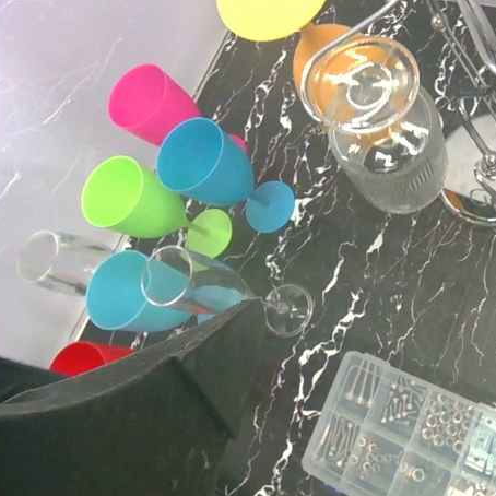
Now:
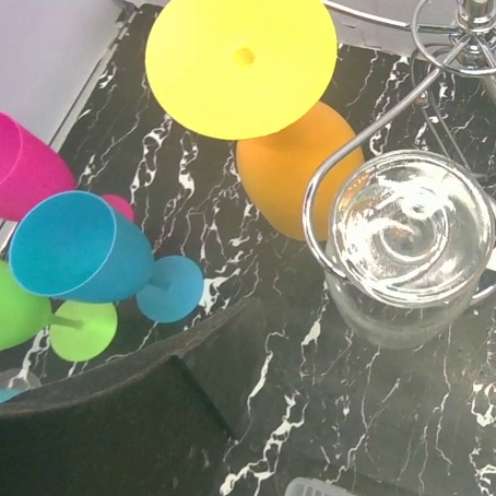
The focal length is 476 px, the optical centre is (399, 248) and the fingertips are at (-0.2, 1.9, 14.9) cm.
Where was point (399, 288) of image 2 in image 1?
[354, 126]
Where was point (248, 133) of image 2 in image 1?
[277, 35]
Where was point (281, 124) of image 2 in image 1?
[294, 26]
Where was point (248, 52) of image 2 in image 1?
out of view
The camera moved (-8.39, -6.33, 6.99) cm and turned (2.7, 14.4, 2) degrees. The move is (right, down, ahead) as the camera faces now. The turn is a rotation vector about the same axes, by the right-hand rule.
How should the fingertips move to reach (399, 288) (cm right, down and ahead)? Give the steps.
Same point in image 1: (354, 126)
Lens distortion: small
Corrected for the turn = (354, 126) rotated by (-2.7, -14.4, -2) degrees = (225, 147)
Shift in x = 225 - 399 = -174 px
Pixels from centre = 225 - 399 = -174 px
Depth = (focal length * move right - pixels from centre * move ahead) / shift = (476 * (-8.39) - (-174) * 6.99) / (-174) = (-3993.64 - (-1216.26)) / (-174) = -2777.38 / (-174) = 16.0 cm
Right of the camera = (x - centre x) * depth / focal length = (399 - 399) * 16.0 / 476 = 0.0 cm
Down from the camera = (y - centre y) * depth / focal length = (288 - 248) * 16.0 / 476 = 1.3 cm
Offset = (right, down, depth) - fingertips = (0.0, 1.3, 16.0) - (-0.2, 1.9, 14.9) = (0.2, -0.6, 1.1) cm
Between the fingers? maybe
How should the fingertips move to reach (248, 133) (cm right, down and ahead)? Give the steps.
Same point in image 1: (277, 35)
Lens distortion: small
Corrected for the turn = (277, 35) rotated by (-2.7, -14.4, -2) degrees = (134, 48)
Shift in x = 134 - 248 = -114 px
Pixels from centre = 134 - 399 = -265 px
Depth = (focal length * move right - pixels from centre * move ahead) / shift = (476 * (-8.39) - (-265) * 6.99) / (-114) = (-3993.64 - (-1852.35)) / (-114) = -2141.29 / (-114) = 18.8 cm
Right of the camera = (x - centre x) * depth / focal length = (248 - 399) * 18.8 / 476 = -6.0 cm
Down from the camera = (y - centre y) * depth / focal length = (133 - 248) * 18.8 / 476 = -4.5 cm
Offset = (right, down, depth) - fingertips = (-6.0, -4.5, 18.8) - (-0.2, 1.9, 14.9) = (-5.8, -6.4, 3.9) cm
Between the fingers? no
